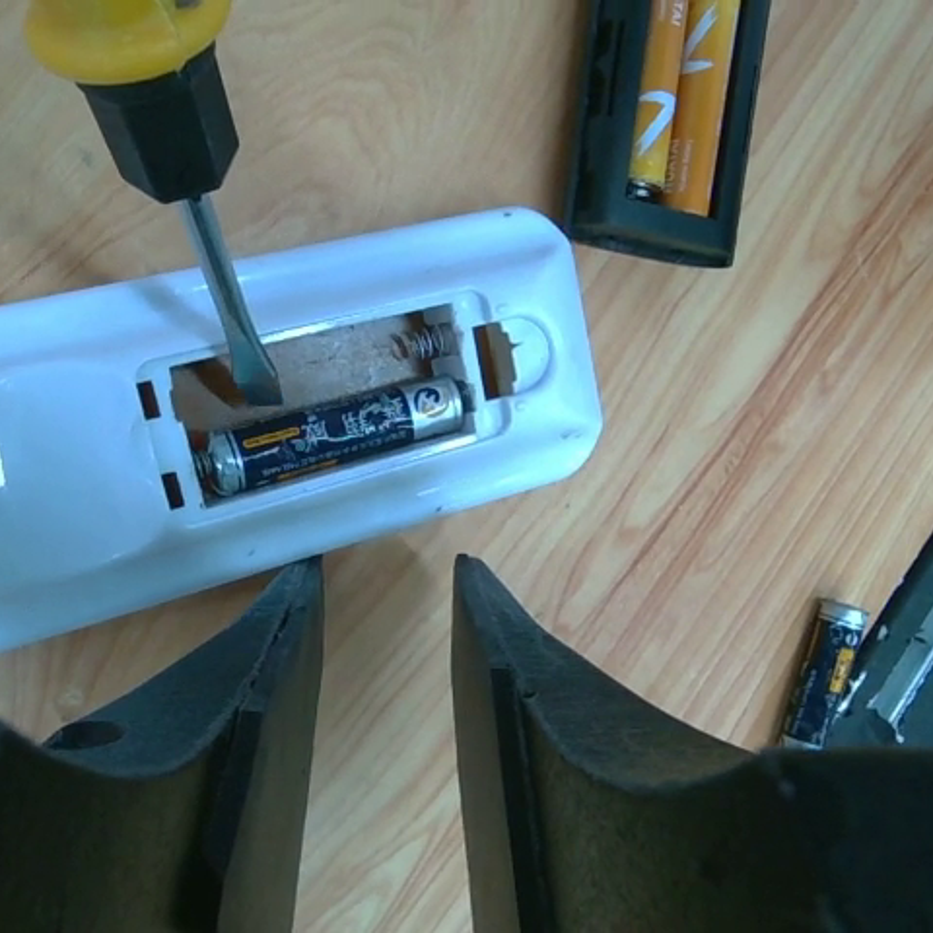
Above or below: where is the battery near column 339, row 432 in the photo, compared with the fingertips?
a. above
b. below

a

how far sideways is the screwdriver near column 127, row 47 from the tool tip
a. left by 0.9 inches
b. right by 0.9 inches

a

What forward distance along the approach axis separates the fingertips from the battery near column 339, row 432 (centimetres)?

0.9 centimetres

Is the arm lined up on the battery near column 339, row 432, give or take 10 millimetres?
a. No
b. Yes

a

